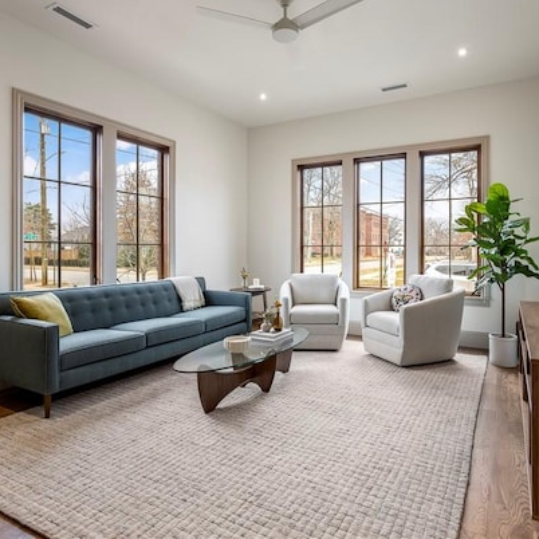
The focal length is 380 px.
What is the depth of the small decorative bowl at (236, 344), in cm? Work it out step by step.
Opposite edges: (223, 344), (249, 344)
Real size ≈ 19.4 cm
Size in the image = 249 - 223 = 26 px
Depth = focal length * real size / size in the image = 380 * 19.4 / 26 = 283.5 cm
